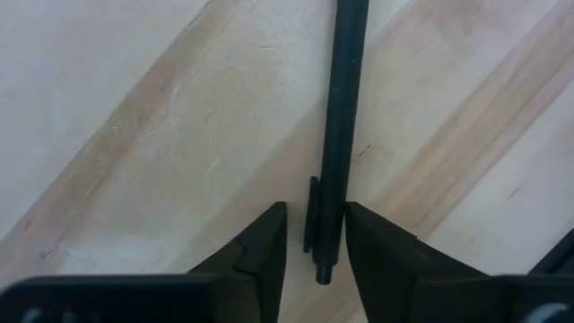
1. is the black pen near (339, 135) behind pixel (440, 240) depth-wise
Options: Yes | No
No
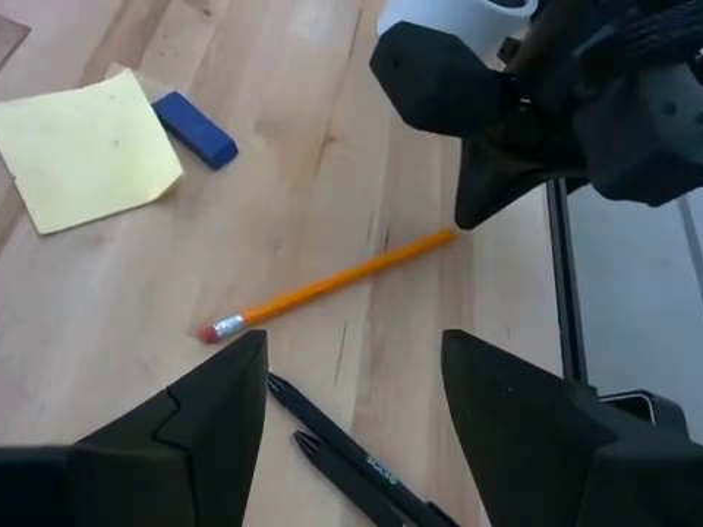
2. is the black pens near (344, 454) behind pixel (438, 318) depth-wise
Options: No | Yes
No
